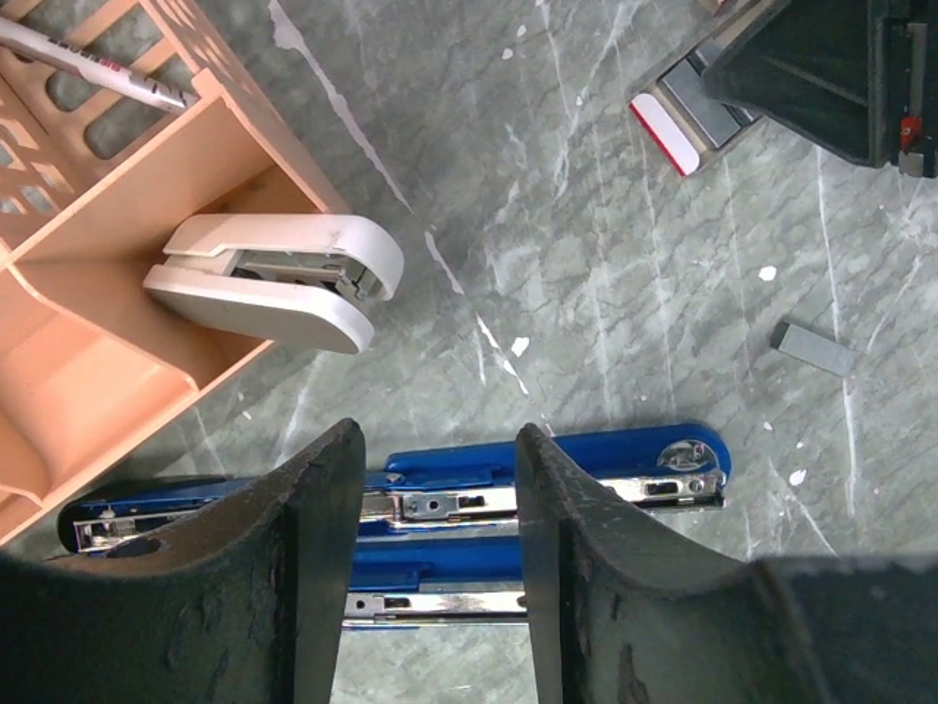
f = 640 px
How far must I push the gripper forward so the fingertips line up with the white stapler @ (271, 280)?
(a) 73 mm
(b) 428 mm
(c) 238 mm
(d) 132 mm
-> (a) 73 mm
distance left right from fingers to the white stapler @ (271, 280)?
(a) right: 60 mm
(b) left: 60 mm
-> (b) left: 60 mm
